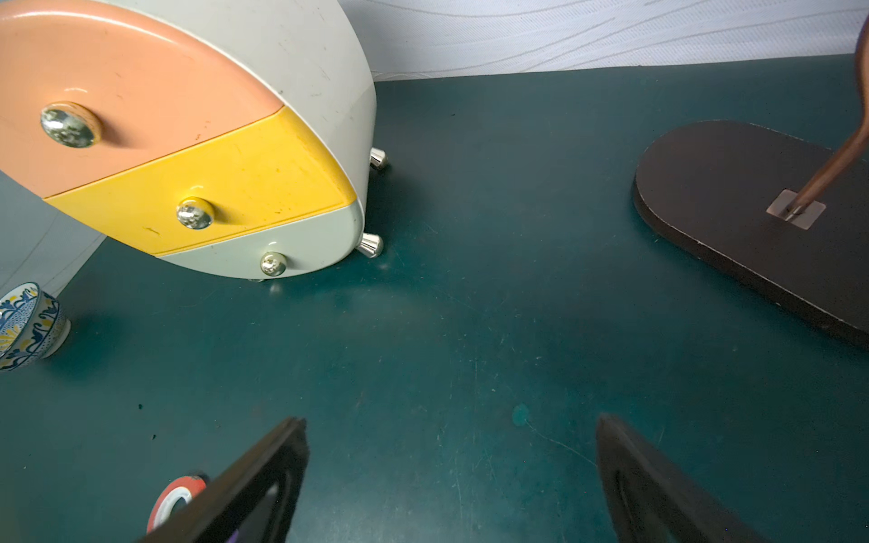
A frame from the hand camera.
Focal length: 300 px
The distance separating the shiny knob at (x=194, y=211) from the fingertips is 9.1 in.
